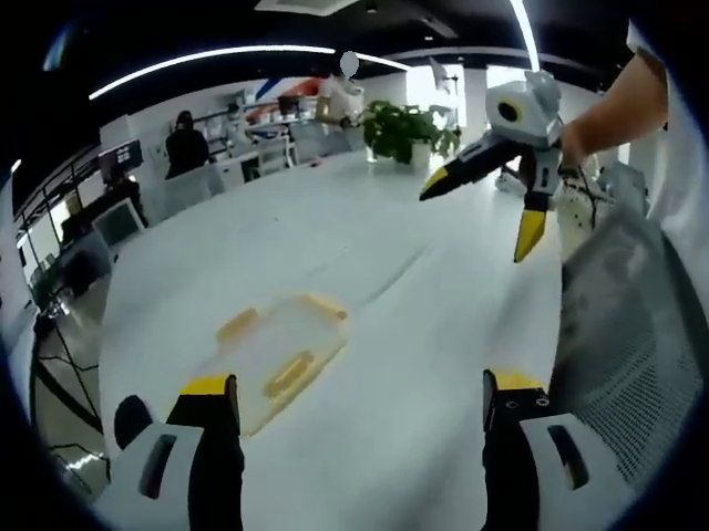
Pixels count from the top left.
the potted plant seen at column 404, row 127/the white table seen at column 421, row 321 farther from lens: The potted plant.
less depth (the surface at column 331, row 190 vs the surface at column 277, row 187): The surface at column 331, row 190.
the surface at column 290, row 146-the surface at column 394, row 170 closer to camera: The surface at column 394, row 170.
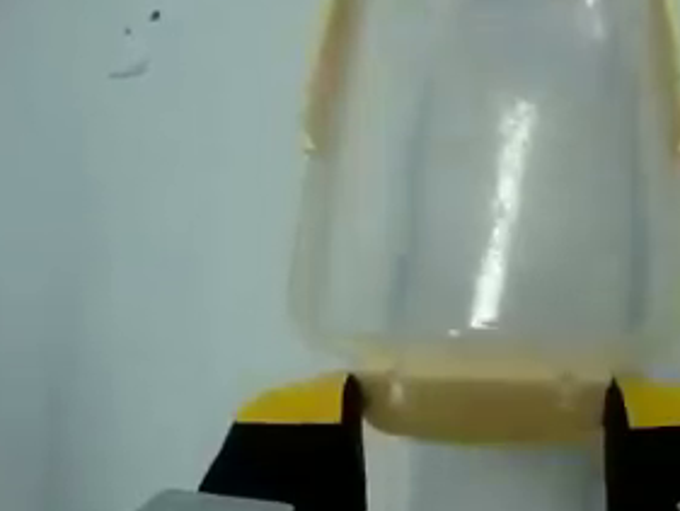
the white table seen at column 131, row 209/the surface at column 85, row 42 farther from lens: The surface at column 85, row 42.
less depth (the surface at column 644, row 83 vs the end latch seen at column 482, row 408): The end latch seen at column 482, row 408.
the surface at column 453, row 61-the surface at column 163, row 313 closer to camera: The surface at column 453, row 61.
